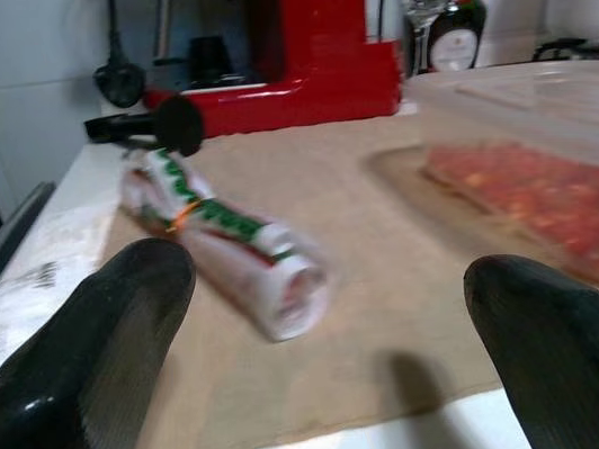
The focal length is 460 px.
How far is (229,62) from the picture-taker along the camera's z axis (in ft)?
1.81

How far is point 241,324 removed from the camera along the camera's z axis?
166 mm

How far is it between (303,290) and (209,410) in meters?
0.05

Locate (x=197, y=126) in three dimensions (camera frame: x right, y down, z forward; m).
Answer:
(-0.085, -0.081, 0.384)

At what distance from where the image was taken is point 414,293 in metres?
0.18

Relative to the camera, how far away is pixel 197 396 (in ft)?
0.45

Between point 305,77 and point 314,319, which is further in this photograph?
point 305,77

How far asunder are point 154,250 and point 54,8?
0.58 m

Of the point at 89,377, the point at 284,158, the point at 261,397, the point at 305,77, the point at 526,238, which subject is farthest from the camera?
the point at 305,77

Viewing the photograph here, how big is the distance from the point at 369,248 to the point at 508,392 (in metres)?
0.13

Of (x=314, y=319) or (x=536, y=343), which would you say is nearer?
(x=536, y=343)

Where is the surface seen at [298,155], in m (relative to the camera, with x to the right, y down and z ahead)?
(-0.001, -0.053, 0.358)

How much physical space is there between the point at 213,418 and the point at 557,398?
0.09m

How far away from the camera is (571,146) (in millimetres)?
161

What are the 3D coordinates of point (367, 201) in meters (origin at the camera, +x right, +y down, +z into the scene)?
(0.038, -0.012, 0.262)

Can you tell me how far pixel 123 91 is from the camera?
0.47 metres

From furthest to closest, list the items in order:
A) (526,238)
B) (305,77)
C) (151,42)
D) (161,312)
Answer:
1. (151,42)
2. (305,77)
3. (526,238)
4. (161,312)

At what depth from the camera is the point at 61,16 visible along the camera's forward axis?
1.795ft

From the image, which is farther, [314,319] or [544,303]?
[314,319]

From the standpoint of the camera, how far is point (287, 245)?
0.15m

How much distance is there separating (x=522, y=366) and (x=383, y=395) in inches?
2.35

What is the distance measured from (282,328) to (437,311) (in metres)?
0.06

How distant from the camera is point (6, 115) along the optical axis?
57.3cm
